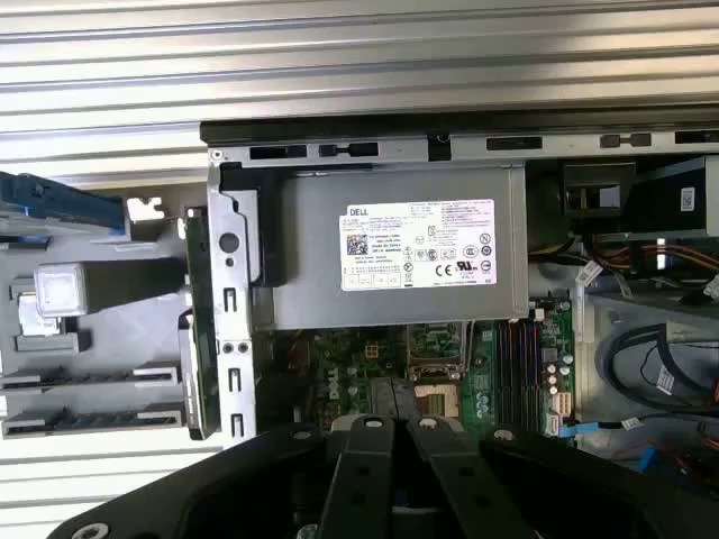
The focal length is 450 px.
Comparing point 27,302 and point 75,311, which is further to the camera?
point 27,302

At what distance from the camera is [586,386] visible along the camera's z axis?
1.273 feet

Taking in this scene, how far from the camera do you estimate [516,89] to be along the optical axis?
1.210 feet

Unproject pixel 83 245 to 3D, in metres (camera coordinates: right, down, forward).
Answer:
(-0.230, -0.025, 0.366)

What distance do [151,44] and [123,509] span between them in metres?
0.392

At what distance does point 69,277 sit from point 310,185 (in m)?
0.138

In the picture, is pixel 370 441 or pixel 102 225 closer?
pixel 370 441

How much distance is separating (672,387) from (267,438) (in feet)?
1.322

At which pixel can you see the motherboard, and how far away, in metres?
(360, 376), 0.370 metres

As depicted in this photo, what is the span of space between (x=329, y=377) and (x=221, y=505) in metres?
0.282

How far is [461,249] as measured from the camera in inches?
8.76

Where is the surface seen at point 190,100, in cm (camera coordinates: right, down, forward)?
(-14.2, -14.6, 36.8)

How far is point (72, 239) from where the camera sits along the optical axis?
365mm

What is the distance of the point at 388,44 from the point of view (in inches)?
14.44

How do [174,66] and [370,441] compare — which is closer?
[370,441]

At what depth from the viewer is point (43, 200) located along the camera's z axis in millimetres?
249

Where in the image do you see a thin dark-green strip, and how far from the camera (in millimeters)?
(200,327), 304 millimeters

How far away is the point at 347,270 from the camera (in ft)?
0.729

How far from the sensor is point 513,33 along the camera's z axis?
366 millimetres
